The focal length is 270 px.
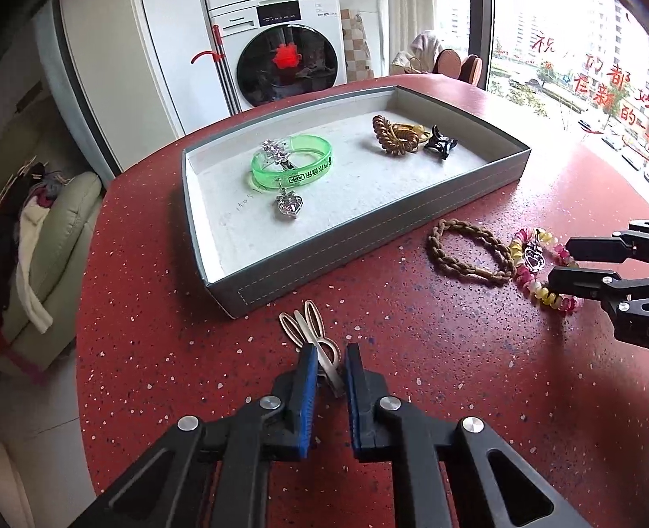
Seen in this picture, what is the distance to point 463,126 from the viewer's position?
0.24 meters

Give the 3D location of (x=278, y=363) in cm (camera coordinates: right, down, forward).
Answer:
(-2.4, 5.1, 13.0)

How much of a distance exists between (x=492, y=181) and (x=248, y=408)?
224 mm

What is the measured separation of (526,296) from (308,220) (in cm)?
15.7

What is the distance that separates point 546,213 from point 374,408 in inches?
8.99

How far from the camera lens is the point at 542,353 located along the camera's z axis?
109 mm

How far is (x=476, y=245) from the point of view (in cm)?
16.1

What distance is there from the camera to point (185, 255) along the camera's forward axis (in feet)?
0.63

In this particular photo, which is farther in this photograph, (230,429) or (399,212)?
(399,212)

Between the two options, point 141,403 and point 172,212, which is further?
point 172,212

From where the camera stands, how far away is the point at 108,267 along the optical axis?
7.99 inches

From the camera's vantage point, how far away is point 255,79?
3.240 ft

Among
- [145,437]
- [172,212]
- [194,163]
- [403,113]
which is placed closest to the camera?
[145,437]

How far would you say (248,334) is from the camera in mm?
142

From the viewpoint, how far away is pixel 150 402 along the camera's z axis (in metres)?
0.12

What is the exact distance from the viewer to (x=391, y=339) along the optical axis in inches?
5.14

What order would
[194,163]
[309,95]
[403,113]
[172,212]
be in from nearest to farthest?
[172,212] < [194,163] < [403,113] < [309,95]

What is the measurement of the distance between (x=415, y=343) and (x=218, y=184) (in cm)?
22.3

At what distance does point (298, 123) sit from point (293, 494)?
33.6cm

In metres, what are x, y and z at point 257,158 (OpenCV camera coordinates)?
(-0.061, -0.097, 0.227)

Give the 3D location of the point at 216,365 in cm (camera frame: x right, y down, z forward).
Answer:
(-6.1, 5.5, 13.3)

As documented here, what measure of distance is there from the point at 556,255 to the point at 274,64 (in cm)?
129.5

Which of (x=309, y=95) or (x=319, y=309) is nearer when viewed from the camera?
(x=319, y=309)
